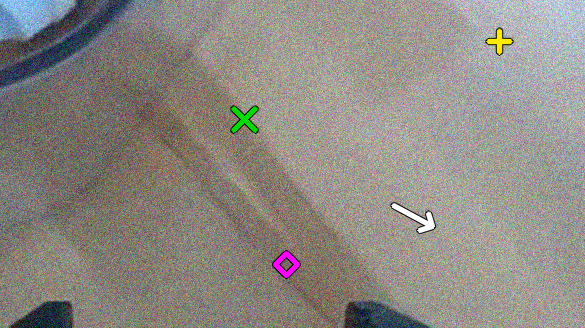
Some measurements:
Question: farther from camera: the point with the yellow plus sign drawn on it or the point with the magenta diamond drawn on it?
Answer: point with the yellow plus sign drawn on it

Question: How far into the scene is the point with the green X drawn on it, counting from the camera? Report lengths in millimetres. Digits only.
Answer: 200

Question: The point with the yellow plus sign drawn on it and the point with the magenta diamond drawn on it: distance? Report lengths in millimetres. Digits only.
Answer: 94

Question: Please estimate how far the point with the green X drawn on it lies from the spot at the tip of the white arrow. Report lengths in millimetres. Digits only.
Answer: 57

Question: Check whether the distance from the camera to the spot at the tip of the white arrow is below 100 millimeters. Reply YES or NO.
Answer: NO

